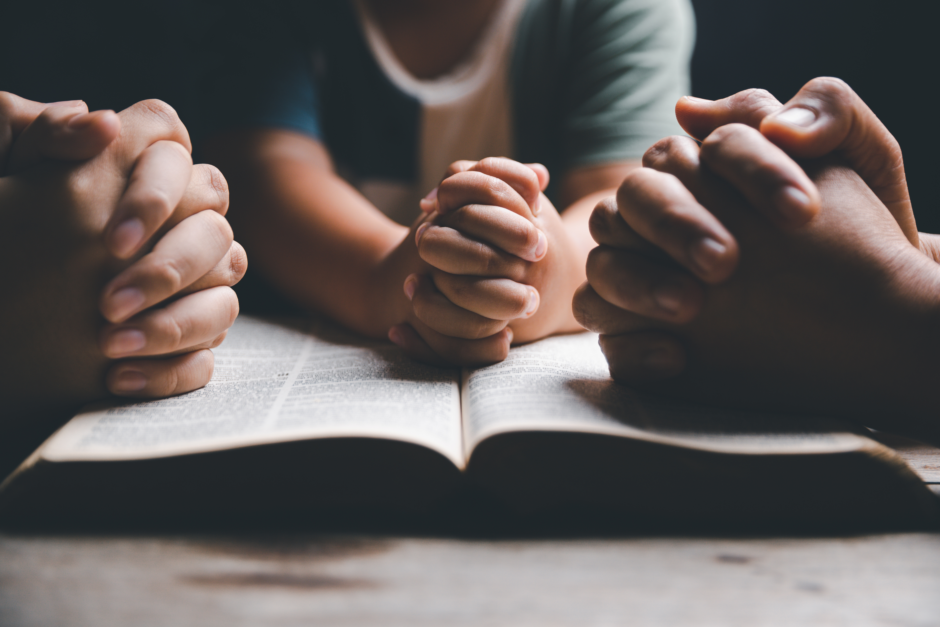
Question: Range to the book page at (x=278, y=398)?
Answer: The distance from the camera to the book page at (x=278, y=398) is 0.250 m.

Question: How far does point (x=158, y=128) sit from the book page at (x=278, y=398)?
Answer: The distance of the book page at (x=278, y=398) from point (x=158, y=128) is about 0.111 m.

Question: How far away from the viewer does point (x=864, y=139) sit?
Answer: The depth of point (x=864, y=139) is 0.244 m.

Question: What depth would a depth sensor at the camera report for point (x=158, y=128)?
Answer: Point (x=158, y=128) appears at a camera distance of 0.259 m.

